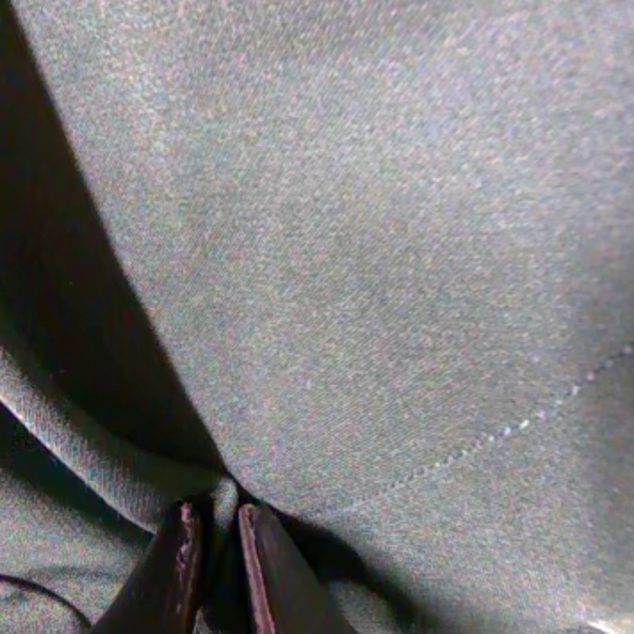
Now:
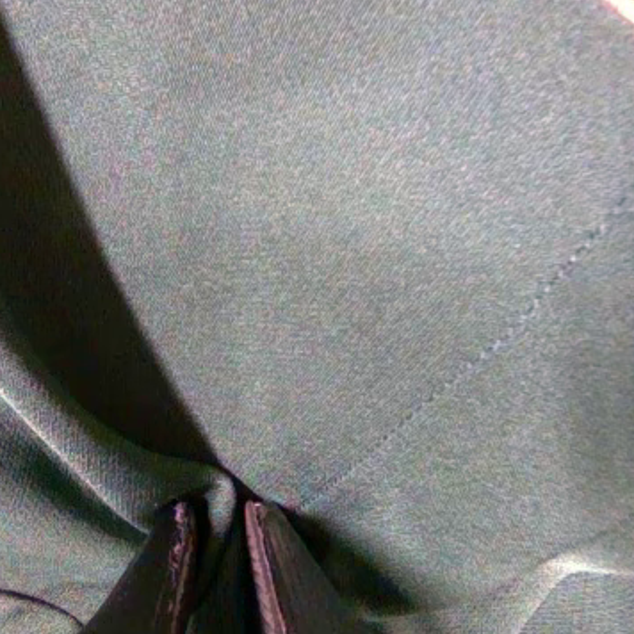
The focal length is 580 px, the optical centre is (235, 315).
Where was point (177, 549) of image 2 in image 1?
on the gripper
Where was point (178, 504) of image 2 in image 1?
on the gripper
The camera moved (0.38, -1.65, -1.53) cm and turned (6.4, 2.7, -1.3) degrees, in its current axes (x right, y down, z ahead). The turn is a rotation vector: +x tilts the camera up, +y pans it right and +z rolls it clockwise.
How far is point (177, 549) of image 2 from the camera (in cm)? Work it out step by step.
Same point in image 1: it moves with the camera, so can't triangulate
Depth by eye ≈ 7.4 cm
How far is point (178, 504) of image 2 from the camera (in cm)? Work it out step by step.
Same point in image 1: it moves with the camera, so can't triangulate
Depth by eye ≈ 8.9 cm
